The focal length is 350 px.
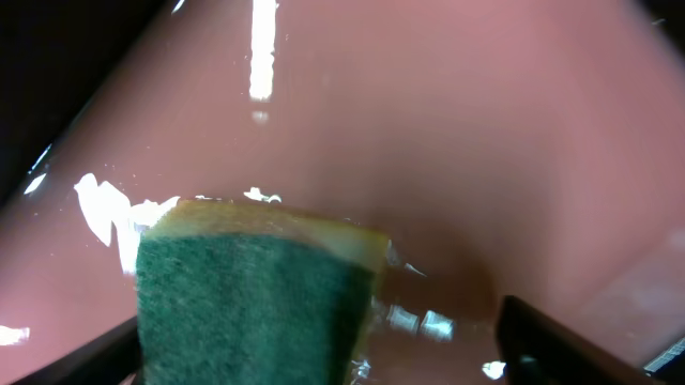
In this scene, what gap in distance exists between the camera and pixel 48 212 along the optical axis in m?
0.102

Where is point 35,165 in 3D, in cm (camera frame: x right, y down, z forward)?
(-8.7, -0.8, 9.7)

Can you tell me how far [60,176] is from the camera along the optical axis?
0.329 ft

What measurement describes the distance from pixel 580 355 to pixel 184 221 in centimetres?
8.9

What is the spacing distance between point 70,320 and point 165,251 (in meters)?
0.062

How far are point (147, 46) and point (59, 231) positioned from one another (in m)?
0.062

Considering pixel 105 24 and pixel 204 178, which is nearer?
pixel 105 24

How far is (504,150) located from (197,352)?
0.311ft

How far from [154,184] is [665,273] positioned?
0.511 feet

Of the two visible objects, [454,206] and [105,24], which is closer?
[105,24]

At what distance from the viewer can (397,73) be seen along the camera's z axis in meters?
0.094

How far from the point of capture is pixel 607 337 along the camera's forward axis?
0.110m

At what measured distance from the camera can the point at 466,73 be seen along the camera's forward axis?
0.094 meters

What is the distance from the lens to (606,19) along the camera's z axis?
0.091 metres

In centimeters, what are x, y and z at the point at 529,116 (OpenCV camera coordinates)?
(5.2, -2.1, 9.6)

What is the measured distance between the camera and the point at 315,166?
10.0 cm

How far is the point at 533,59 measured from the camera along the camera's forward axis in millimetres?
93

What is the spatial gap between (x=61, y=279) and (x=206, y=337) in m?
0.063

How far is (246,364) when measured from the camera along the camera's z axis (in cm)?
7.9

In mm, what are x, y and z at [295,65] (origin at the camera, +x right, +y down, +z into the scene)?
(-13, -35, 94)
